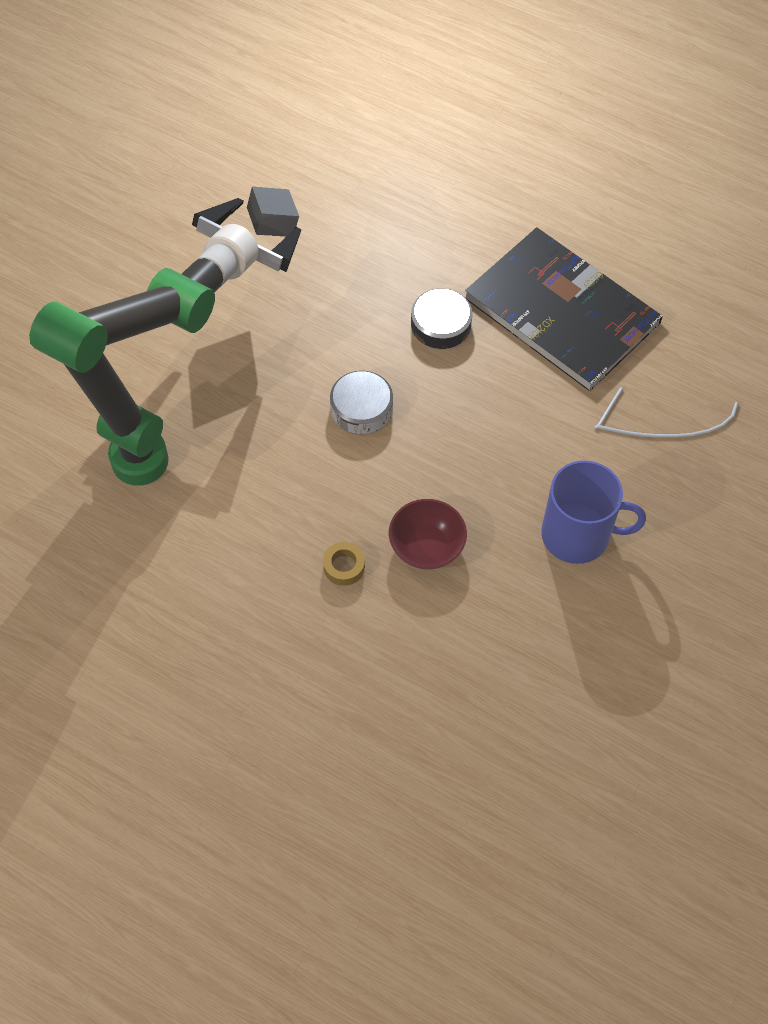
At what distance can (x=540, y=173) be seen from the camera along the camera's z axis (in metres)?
2.11

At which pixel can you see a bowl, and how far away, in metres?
(427,533), 1.811 metres

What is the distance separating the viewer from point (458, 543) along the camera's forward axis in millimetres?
1790

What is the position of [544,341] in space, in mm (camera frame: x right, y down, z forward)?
(222, -236, 1937)

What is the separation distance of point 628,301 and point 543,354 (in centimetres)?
14.7

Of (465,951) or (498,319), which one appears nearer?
(465,951)

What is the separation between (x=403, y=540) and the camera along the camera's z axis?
180.3 centimetres

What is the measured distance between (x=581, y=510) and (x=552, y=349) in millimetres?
246

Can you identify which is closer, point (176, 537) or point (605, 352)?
point (176, 537)

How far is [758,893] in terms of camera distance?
1.60 meters

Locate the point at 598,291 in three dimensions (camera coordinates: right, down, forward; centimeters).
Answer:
(30.3, -31.2, 197.9)

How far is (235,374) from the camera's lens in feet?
6.33

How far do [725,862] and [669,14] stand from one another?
1378mm

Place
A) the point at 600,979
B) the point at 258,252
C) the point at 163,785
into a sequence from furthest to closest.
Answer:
the point at 258,252 > the point at 163,785 > the point at 600,979

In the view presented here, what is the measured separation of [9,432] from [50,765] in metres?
0.48

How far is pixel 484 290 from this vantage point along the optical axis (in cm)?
197.8

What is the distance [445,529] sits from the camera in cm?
181.1

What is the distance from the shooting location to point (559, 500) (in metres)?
1.81
